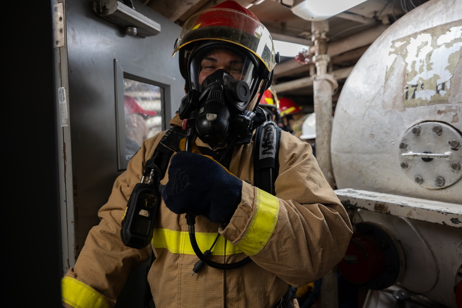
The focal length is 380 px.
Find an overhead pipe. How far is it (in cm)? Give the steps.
Position in the image: (334, 48)
Edges: (275, 72), (386, 27)
Size in the image = sqrt((386 - 275)^2 + (72 - 27)^2) = 120 px
Real size: about 75.0 cm
Distance = focal length * real size / size in the image = 380 * 75.0 / 120 = 237.5 cm
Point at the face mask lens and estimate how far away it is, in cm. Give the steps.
Position in the image: (221, 62)
Edges: (190, 66), (254, 66)
Size in the image = 254 - 190 = 64 px
Real size: about 17.5 cm
Distance = focal length * real size / size in the image = 380 * 17.5 / 64 = 103.9 cm
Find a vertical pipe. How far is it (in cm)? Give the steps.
Position in the image: (322, 98)
Edges: (319, 21), (332, 186)
Size in the image = sqrt((332 - 319)^2 + (186 - 21)^2) = 166 px
Real size: about 89.4 cm
Distance = focal length * real size / size in the image = 380 * 89.4 / 166 = 204.7 cm
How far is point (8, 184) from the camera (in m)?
0.39
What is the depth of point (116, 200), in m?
0.98
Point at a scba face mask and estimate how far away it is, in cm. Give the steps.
Position in the image: (218, 109)
Edges: (207, 143), (230, 75)
Size in the image = sqrt((230 - 207)^2 + (143 - 75)^2) = 72 px
Real size: about 17.8 cm
Distance = focal length * real size / size in the image = 380 * 17.8 / 72 = 93.9 cm
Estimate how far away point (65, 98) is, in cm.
103.9
